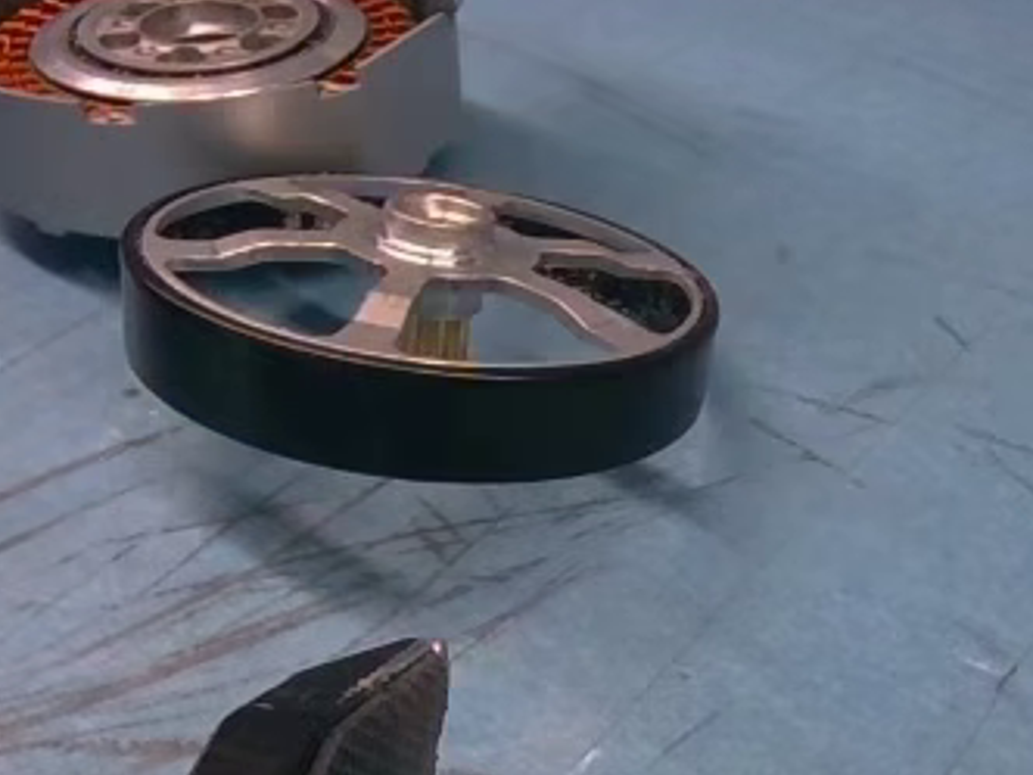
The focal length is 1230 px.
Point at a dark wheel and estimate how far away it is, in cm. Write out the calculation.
Pixel: (486, 375)
Edges: (126, 305), (706, 354)
Apparent size = sqrt((706 - 126)^2 + (354 - 305)^2) = 582 px
Real size ≈ 7.8 cm
Depth = focal length * real size / apparent size = 1230 * 7.8 / 582 = 16.5 cm
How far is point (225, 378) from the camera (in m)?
0.15
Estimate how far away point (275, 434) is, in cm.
15.3
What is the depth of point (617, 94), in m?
0.28
